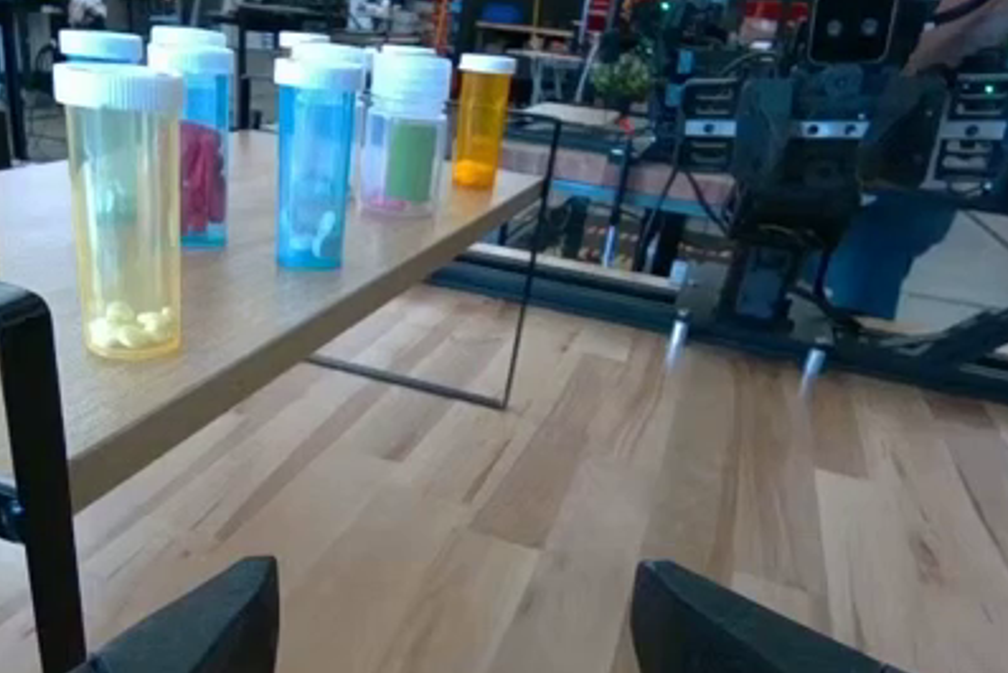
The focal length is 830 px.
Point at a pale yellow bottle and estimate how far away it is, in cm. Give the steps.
Pixel: (123, 97)
Opposite edges: (118, 67), (118, 359)
Size in pixels = 359 - 67 = 292 px
True size ≈ 6.3 cm
Depth = focal length * true size / size in pixels = 830 * 6.3 / 292 = 17.9 cm
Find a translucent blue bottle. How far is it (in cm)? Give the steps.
Pixel: (321, 85)
Opposite edges: (318, 62), (318, 267)
Size in pixels = 267 - 62 = 205 px
True size ≈ 6.2 cm
Depth = focal length * true size / size in pixels = 830 * 6.2 / 205 = 25.1 cm
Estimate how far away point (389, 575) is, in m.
0.372
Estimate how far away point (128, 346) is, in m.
0.192
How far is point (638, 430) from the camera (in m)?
0.531
